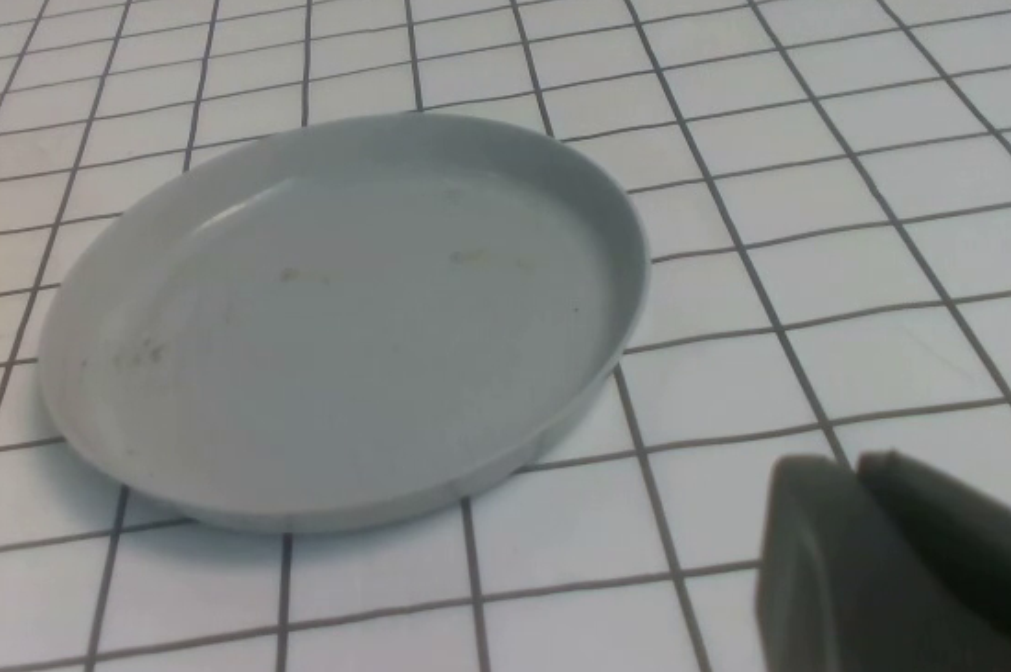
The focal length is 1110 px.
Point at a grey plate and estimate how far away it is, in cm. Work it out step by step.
Position in the image: (352, 320)
Edge pixels: (42, 391), (647, 259)
Size in the image = sqrt((647 - 42)**2 + (391 - 259)**2) = 619 px
Real size ~ 18.7 cm
Depth = focal length * real size / size in the image = 1110 * 18.7 / 619 = 33.5 cm
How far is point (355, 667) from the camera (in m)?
0.27
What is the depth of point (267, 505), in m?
0.30
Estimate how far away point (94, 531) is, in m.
0.31
